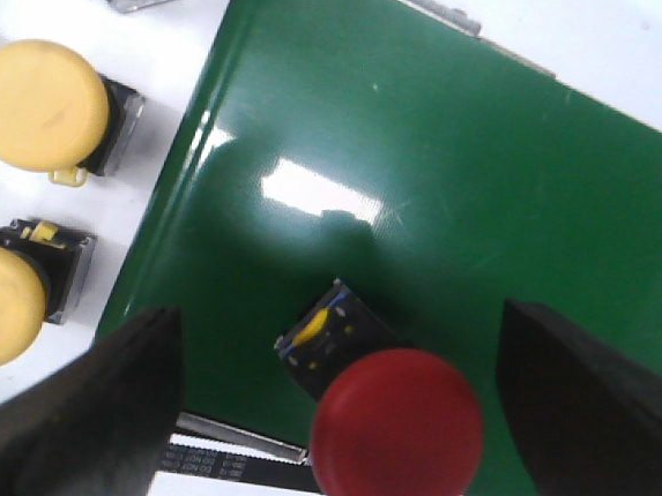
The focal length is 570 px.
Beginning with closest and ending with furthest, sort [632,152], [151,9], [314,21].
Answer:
[314,21]
[632,152]
[151,9]

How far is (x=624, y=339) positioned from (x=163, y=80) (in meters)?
0.211

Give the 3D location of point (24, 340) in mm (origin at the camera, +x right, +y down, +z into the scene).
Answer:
(-93, 28, 178)

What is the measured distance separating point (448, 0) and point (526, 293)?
137 mm

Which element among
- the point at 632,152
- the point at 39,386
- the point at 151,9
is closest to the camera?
the point at 39,386

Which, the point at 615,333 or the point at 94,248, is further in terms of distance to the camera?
the point at 94,248

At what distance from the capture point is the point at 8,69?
163 mm

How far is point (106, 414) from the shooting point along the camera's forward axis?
3.30 inches

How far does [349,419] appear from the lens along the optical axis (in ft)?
0.385

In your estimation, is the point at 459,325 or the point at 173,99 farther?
the point at 173,99

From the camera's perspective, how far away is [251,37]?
17.8cm

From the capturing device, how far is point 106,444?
84mm

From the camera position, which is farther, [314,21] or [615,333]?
[615,333]

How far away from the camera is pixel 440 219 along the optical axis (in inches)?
7.75

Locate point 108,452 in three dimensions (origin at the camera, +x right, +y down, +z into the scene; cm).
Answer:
(-3.2, 2.9, 8.4)

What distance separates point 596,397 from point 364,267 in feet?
0.377

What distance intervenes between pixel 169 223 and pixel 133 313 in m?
0.031

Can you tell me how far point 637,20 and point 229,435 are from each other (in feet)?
0.860

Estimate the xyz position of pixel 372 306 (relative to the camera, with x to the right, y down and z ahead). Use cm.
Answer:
(1.4, 2.0, 19.7)

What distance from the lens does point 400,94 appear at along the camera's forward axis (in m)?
0.187

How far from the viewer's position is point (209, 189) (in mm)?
183

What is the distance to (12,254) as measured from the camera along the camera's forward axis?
0.576 ft

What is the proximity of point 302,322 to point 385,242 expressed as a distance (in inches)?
2.12
